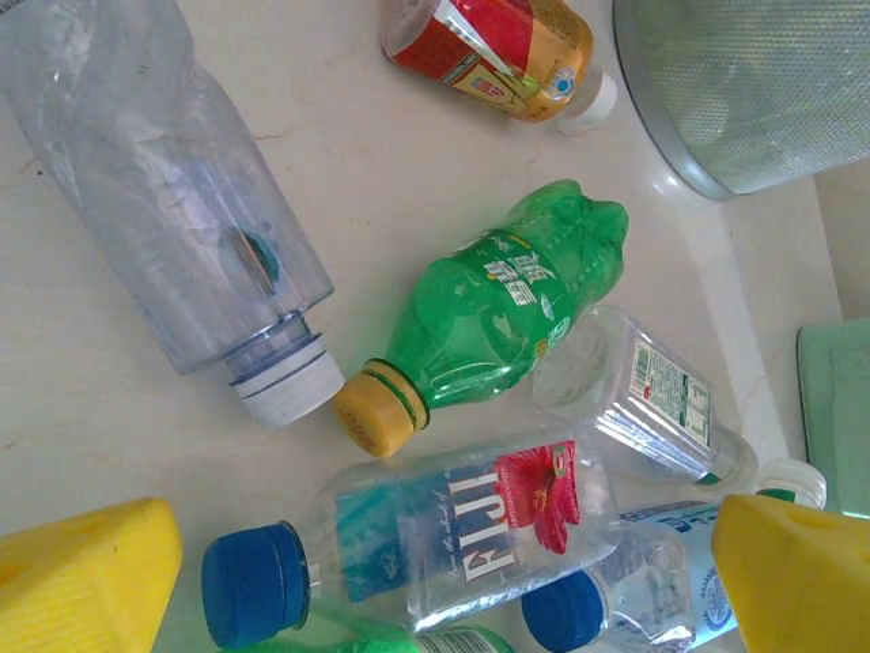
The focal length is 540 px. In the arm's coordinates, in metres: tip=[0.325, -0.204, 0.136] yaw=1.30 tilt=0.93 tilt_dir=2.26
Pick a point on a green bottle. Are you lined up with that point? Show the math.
Green bottle: at (510, 306)
Going straight down, the gripper lands at: (236, 499)
Gap right in the image ≈ 0.077 m
Gap up in the image ≈ 0.068 m
Image right, in the arm's axes = (cos(yaw), sin(yaw)) = (cos(1.30), sin(1.30)) = (0.267, 0.964)
Image up, in the arm's axes = (-sin(yaw), cos(yaw)) = (-0.964, 0.267)
Move = gap right × image right + gap up × image up = 0.077 × (0.267, 0.964) + 0.068 × (-0.964, 0.267) = (-0.045, 0.092) m
Target = tip + move = (0.325, -0.204) + (-0.045, 0.092) = (0.280, -0.112) m
Distance to move = √((-0.045)² + 0.092²) = 0.102 m
Lined up (within 0.02 m)? 0.102 ≥ 0.02, so no
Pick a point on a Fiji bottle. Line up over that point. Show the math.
Fiji bottle: at (449, 523)
Going straight down, the gripper lands at: (236, 499)
Gap right in the image ≈ 0.052 m
Gap up in the image ≈ -0.007 m
Image right, in the arm's axes = (cos(yaw), sin(yaw)) = (cos(1.30), sin(1.30)) = (0.267, 0.964)
Image up, in the arm's axes = (-sin(yaw), cos(yaw)) = (-0.964, 0.267)
Move = gap right × image right + gap up × image up = 0.052 × (0.267, 0.964) + (-0.007) × (-0.964, 0.267) = (0.021, 0.048) m
Target = tip + move = (0.325, -0.204) + (0.021, 0.048) = (0.346, -0.156) m
Distance to move = √(0.021² + 0.048²) = 0.052 m
Lined up before the move (within 0.02 m)? 0.052 ≥ 0.02, so no
